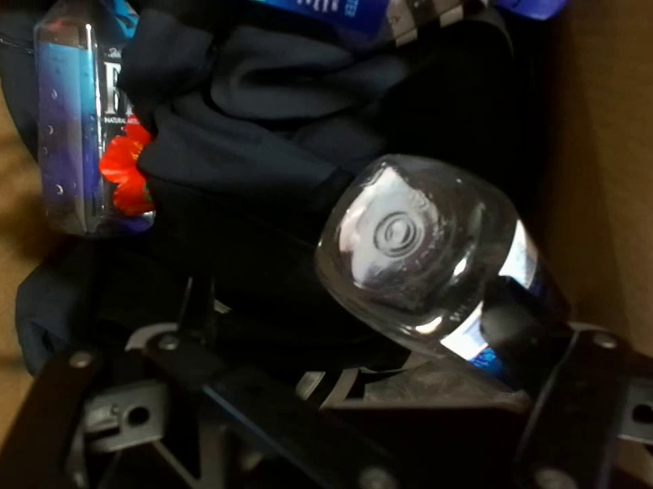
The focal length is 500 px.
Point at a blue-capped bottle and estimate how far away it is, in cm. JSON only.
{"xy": [84, 31], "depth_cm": 28.8}
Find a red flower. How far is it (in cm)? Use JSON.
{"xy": [117, 165], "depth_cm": 30.2}
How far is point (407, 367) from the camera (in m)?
0.291
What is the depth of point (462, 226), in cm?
16.4
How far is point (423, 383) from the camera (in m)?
0.292
